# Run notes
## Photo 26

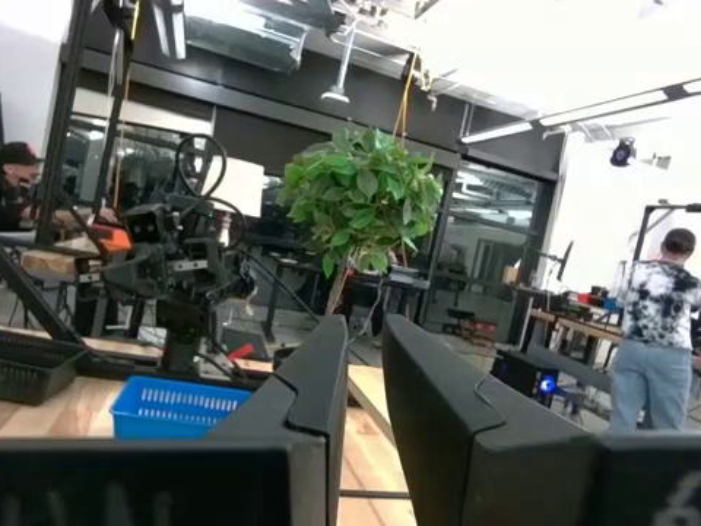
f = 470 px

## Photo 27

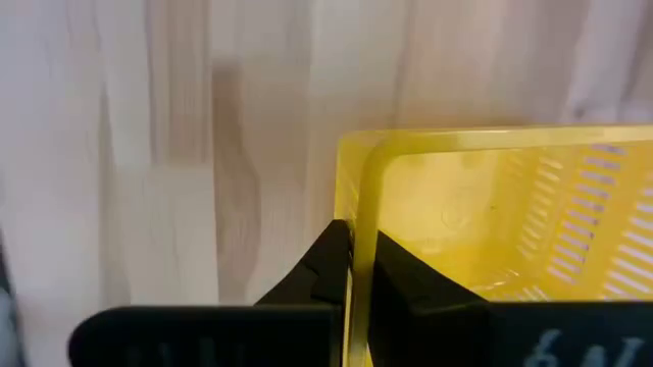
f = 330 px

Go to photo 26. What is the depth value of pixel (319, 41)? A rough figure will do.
Roughly 3.6 meters from the viewpoint.
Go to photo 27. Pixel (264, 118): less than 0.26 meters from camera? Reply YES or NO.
YES
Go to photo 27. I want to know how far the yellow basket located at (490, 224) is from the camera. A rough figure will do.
Roughly 0.2 meters from the viewpoint.
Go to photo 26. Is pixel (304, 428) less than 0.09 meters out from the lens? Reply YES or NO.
YES
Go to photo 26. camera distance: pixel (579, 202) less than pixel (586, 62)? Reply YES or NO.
NO
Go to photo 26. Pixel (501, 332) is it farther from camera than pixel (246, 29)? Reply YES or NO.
YES
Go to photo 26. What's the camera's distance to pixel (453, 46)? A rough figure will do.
Estimated at 3.4 meters.
